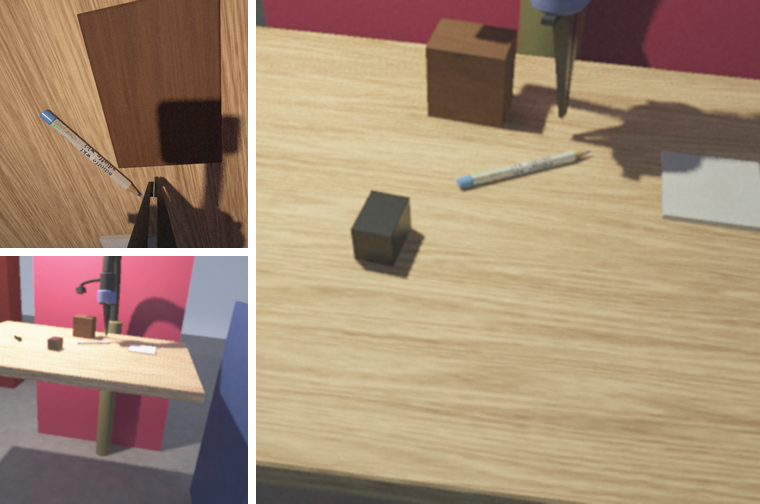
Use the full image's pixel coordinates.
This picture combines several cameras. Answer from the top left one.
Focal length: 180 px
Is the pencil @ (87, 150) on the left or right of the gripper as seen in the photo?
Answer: Left, judging by the image.
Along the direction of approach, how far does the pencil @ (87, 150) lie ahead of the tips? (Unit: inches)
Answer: It's 0.8 in.
